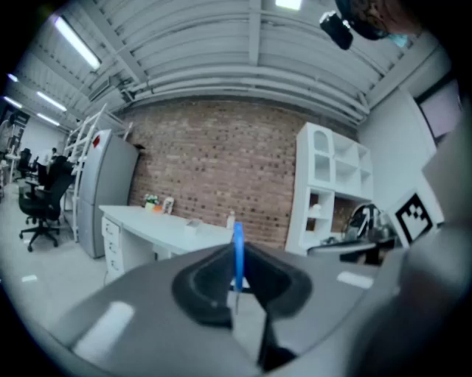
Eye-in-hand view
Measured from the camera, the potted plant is 1119 mm away.
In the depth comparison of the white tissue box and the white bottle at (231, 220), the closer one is the white tissue box.
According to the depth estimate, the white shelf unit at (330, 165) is 855 mm from the camera.
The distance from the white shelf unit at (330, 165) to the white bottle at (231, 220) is 1095 mm.
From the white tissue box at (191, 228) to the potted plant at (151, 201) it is 812 mm.
